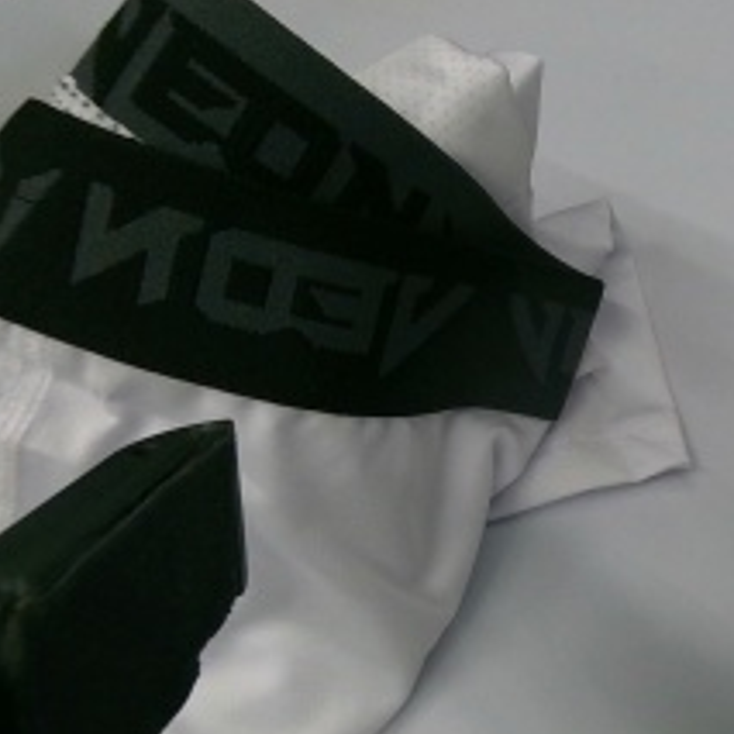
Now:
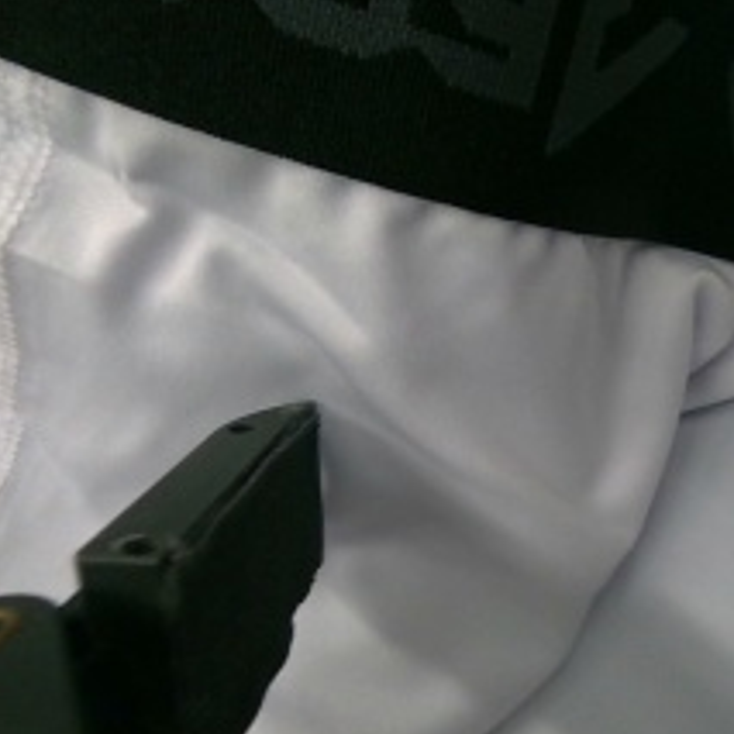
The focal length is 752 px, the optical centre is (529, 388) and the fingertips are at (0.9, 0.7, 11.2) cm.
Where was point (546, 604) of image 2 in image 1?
[390, 664]
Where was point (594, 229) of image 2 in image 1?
[419, 409]
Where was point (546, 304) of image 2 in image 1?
[384, 465]
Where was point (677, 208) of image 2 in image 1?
[481, 385]
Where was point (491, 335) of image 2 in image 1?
[346, 488]
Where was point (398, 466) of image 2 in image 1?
[280, 579]
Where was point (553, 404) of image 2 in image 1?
[391, 528]
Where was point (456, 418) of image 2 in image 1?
[324, 542]
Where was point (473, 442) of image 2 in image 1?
[336, 558]
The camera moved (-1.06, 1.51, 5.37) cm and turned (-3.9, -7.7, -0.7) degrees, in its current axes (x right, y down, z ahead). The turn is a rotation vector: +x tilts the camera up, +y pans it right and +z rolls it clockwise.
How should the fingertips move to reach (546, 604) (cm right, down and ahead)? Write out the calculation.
Match in image 1: (390, 664)
Lens distortion: small
With the camera's turn undone = (390, 664) rotated by (3.9, 7.7, 0.7) degrees = (492, 602)
Disparity in x = 492 - 546 = -54 px
Pixels from centre = 492 - 529 = -37 px
Depth = (focal length · move right - pixels from centre · move ahead) / disparity = (752 · (-1.06) - (-37) · 5.37) / (-54) = (-797.12 - (-198.69)) / (-54) = -598.43 / (-54) = 11.1 cm
Right of the camera = (x - centre x) · depth / focal length = (546 - 529) · 11.1 / 752 = 0.3 cm
Down from the camera = (y - centre y) · depth / focal length = (604 - 388) · 11.1 / 752 = 3.2 cm
From the fingertips = (right, down, depth) - fingertips = (0.3, 3.2, 11.1) - (0.9, 0.7, 11.2) = (-0.6, 2.5, -0.1) cm
Would the fingertips close on that exact spot? no
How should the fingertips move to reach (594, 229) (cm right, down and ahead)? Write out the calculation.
Match in image 1: (419, 409)
Lens distortion: small
With the camera's turn undone = (419, 409) rotated by (3.9, 7.7, 0.7) degrees = (521, 357)
Disparity in y = 357 - 229 = 128 px
Pixels from centre = 357 - 388 = -31 px
Depth = (focal length · move down - pixels from centre · move ahead) / disparity = (752 · 1.51 - (-31) · 5.37) / 128 = (1135.52 - (-166.47)) / 128 = 1301.99 / 128 = 10.2 cm
Right of the camera = (x - centre x) · depth / focal length = (594 - 529) · 10.2 / 752 = 0.9 cm
Down from the camera = (y - centre y) · depth / focal length = (229 - 388) · 10.2 / 752 = -2.2 cm
From the fingertips = (right, down, depth) - fingertips = (0.9, -2.2, 10.2) - (0.9, 0.7, 11.2) = (0.0, -2.9, -1.0) cm
Would the fingertips close on that exact spot? no
